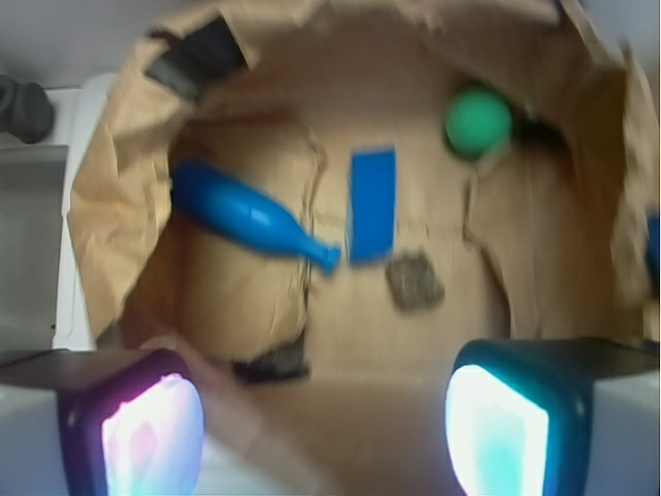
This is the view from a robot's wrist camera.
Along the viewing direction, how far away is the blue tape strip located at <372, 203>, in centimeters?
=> Roughly 20.8 centimeters
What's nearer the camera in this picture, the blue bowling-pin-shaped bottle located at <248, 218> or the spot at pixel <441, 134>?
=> The blue bowling-pin-shaped bottle located at <248, 218>
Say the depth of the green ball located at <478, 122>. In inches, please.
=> Roughly 8.1 inches
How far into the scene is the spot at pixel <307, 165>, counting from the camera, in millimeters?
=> Roughly 228 millimeters
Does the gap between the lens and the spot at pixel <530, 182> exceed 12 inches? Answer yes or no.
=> No
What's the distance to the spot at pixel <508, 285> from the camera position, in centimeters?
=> Roughly 22.2 centimeters
